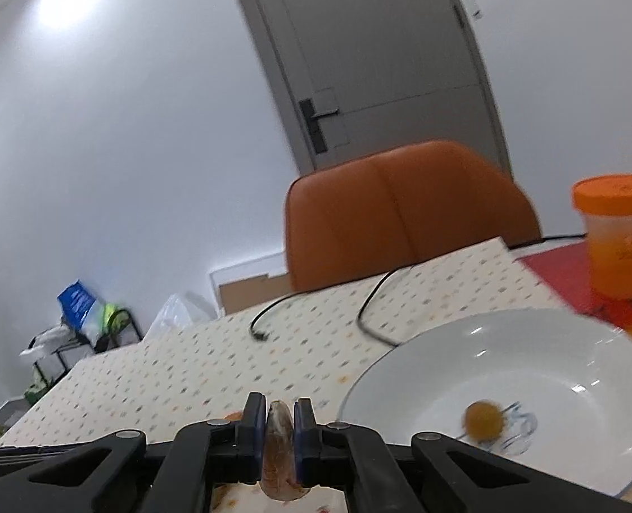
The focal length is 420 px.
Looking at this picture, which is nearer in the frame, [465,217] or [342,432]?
[342,432]

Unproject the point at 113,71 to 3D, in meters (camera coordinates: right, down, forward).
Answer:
(-0.896, -0.880, 1.634)

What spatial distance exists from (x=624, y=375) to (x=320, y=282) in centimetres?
46.9

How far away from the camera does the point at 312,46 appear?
5.182ft

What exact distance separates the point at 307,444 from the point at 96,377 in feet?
1.830

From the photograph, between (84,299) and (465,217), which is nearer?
(465,217)

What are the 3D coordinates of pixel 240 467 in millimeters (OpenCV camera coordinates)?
(-17, 48, 86)

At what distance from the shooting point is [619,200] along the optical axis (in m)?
0.301

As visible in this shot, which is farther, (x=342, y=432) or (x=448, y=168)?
(x=448, y=168)

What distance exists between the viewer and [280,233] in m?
1.808

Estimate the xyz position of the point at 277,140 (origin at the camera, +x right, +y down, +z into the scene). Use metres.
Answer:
(-0.154, -0.485, 1.703)

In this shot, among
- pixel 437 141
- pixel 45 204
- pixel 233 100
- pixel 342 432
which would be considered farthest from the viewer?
pixel 45 204

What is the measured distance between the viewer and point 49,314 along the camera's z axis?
1.980 metres

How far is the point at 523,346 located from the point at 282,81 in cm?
157.9

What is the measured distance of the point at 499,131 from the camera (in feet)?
5.308

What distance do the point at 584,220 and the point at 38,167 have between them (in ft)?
7.280

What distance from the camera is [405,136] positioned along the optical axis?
1657 mm

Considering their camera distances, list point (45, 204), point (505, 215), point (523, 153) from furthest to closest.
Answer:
point (45, 204) → point (523, 153) → point (505, 215)

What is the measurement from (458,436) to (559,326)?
114 mm

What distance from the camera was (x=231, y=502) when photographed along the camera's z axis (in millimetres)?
242

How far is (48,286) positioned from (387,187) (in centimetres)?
197.7

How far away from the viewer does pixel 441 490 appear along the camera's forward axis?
68 mm

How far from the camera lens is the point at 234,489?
0.838 ft
